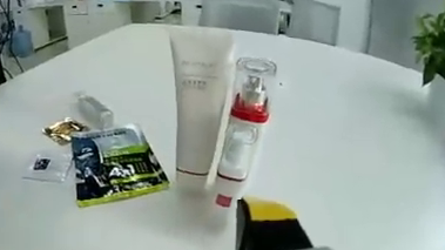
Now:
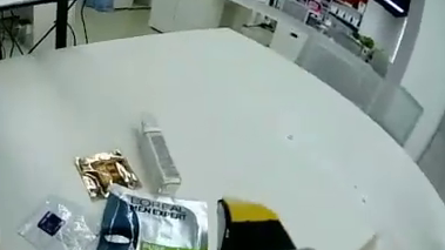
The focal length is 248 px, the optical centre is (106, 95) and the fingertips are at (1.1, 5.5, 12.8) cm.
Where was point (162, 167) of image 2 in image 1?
[97, 110]
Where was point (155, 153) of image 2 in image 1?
[91, 106]
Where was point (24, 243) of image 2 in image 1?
[27, 181]
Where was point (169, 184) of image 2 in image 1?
[105, 117]
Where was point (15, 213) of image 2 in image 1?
[14, 170]
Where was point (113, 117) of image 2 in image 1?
[56, 104]
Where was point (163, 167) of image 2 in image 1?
[99, 110]
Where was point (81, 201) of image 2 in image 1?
[55, 148]
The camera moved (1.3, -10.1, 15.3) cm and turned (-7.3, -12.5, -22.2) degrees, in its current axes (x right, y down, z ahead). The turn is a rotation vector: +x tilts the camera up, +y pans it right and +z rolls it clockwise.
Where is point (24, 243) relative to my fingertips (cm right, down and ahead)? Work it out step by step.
In image 1: (27, 181)
Lens distortion: too large to triangulate
Depth by eye ≈ 19.9 cm
Right of the camera ≈ -8.0 cm
Down from the camera ≈ 14.4 cm
Offset = (right, down, depth) - fingertips = (-8.0, 14.4, 19.9) - (1.1, 5.5, 12.8) = (-9.1, 8.9, 7.1) cm
Between the fingers? no
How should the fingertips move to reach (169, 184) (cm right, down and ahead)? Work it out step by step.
In image 1: (105, 117)
Lens distortion: too large to triangulate
Depth by eye ≈ 25.9 cm
Right of the camera ≈ 7.1 cm
Down from the camera ≈ 10.0 cm
Offset = (right, down, depth) - fingertips = (7.1, 10.0, 25.9) - (1.1, 5.5, 12.8) = (6.0, 4.5, 13.1) cm
Between the fingers? no
